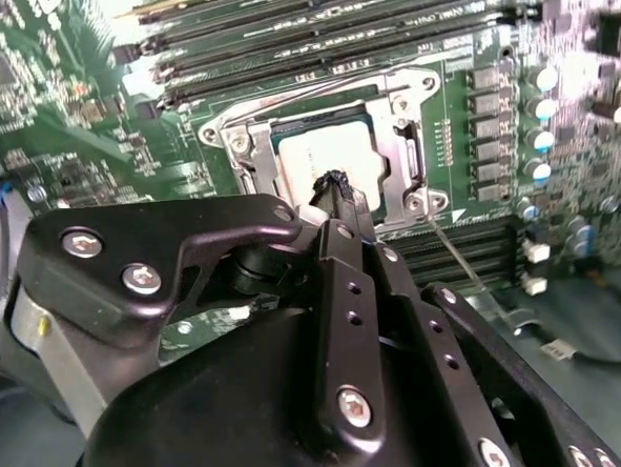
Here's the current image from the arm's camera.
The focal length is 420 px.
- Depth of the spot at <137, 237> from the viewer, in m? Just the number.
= 0.082
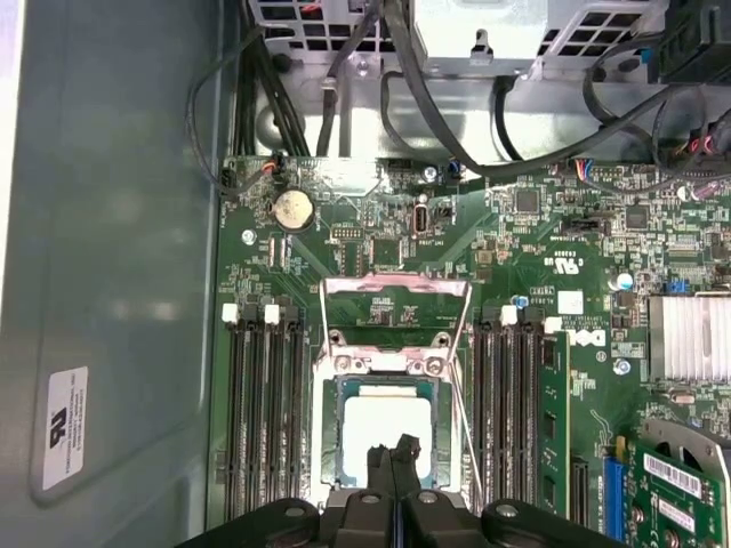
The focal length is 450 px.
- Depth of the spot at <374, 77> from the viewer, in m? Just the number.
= 0.259
